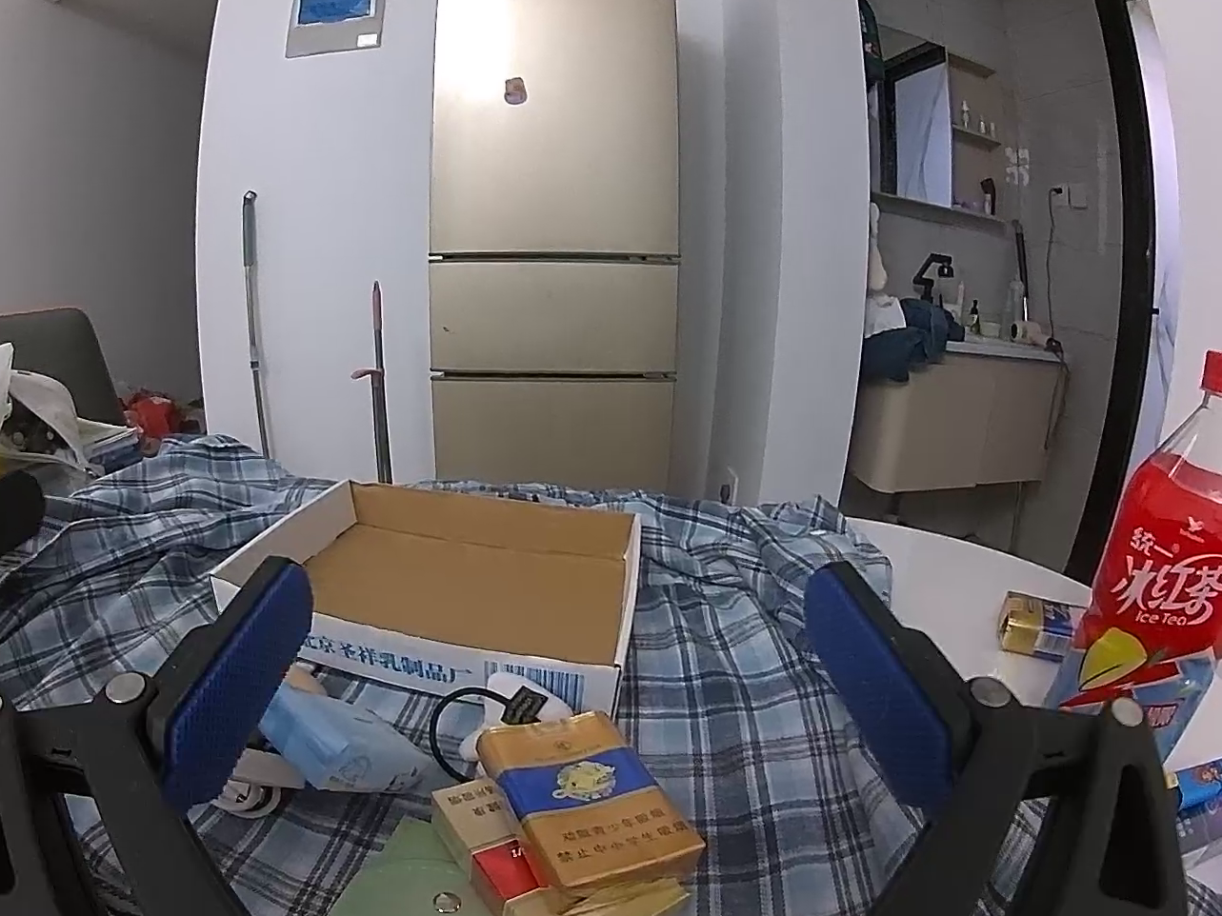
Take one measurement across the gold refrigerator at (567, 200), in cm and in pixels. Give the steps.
Real size: about 51.1 cm
Edge pixels: (430, 198), (677, 203)
Size in pixels = sqrt((677 - 430)^2 + (203 - 198)^2) = 247 px
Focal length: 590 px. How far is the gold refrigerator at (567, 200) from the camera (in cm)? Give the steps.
Distance from the camera = focal length * real size / size in pixels = 590 * 51.1 / 247 = 122.1 cm
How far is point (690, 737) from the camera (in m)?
0.248
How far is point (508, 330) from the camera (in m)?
1.213
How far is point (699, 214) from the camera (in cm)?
165.6
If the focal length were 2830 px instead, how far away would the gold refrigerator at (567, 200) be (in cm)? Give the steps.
Distance from the camera = focal length * real size / size in pixels = 2830 * 51.1 / 247 = 585.5 cm
